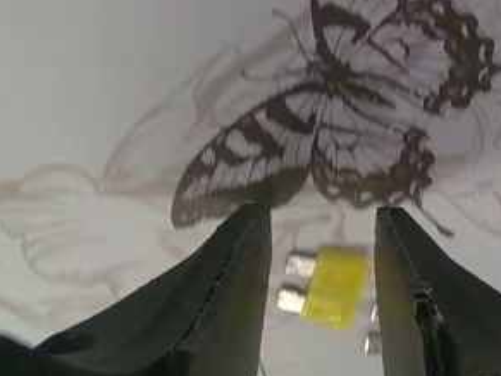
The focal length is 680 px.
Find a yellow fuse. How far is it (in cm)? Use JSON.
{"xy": [336, 283], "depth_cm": 16.5}
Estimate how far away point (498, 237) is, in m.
0.167
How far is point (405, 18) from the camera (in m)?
0.145
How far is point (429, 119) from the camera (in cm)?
15.4
